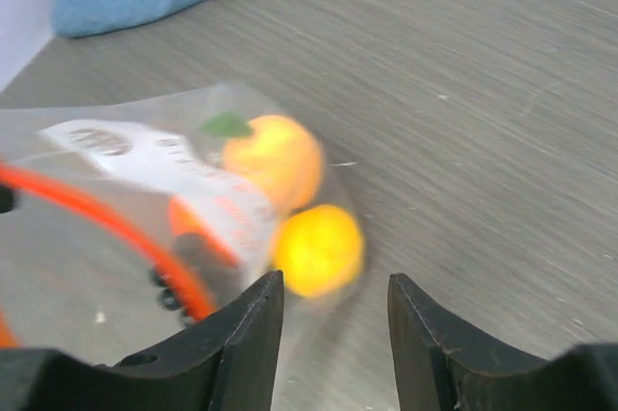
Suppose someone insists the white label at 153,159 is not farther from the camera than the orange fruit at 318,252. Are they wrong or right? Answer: right
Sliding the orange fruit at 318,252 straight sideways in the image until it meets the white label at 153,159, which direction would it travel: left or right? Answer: left
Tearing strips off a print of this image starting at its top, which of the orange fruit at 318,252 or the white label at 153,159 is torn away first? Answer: the white label
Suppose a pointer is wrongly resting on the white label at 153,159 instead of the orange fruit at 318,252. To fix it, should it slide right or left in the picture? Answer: right
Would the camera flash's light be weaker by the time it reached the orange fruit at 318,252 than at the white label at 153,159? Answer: yes
